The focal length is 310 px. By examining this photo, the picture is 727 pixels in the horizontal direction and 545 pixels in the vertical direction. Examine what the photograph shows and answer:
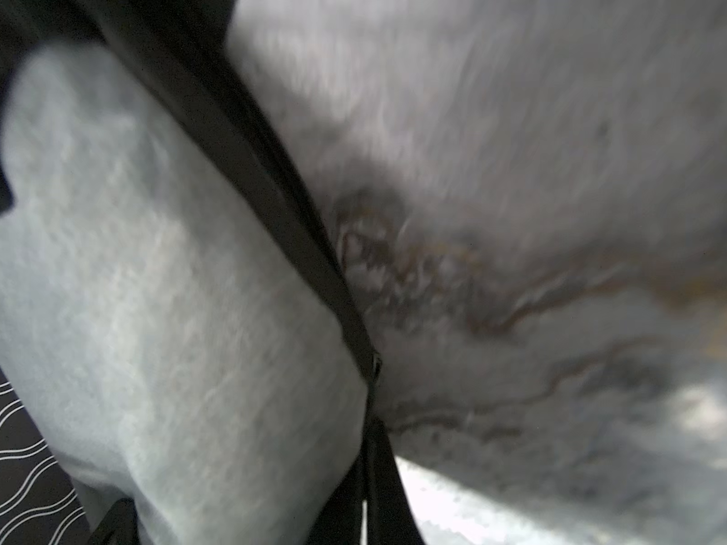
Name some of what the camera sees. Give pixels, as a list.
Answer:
- black band (274, 189)

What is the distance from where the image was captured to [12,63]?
54 mm

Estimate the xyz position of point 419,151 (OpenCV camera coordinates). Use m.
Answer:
(0.011, -0.023, 0.061)

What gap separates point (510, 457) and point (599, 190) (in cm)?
5.7

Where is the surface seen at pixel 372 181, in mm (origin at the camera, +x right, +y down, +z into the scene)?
(2, -19, 67)

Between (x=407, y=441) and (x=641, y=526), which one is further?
(x=407, y=441)

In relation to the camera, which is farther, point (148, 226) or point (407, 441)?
point (407, 441)

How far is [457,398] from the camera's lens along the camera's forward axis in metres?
0.07

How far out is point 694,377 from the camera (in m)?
0.05

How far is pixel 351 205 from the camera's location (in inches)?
2.83

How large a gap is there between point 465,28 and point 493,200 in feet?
0.09

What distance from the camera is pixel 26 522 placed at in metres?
0.40

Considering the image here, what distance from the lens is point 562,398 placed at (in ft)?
0.20

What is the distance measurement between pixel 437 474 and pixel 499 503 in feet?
0.05

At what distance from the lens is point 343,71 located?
0.204 ft

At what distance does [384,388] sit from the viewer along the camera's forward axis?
0.08 metres

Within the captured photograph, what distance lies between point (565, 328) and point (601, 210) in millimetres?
21
